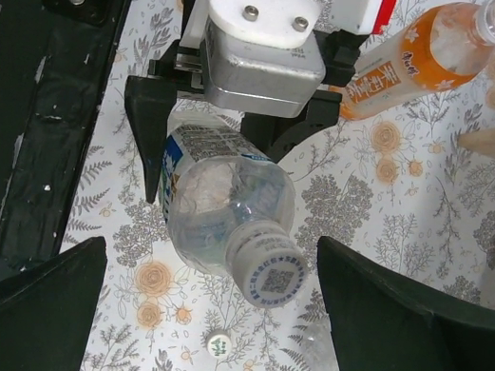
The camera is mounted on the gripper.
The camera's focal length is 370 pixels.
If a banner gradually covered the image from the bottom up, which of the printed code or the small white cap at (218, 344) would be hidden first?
the small white cap

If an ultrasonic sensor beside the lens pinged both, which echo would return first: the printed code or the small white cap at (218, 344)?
the printed code

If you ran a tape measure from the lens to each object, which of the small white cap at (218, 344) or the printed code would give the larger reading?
the small white cap

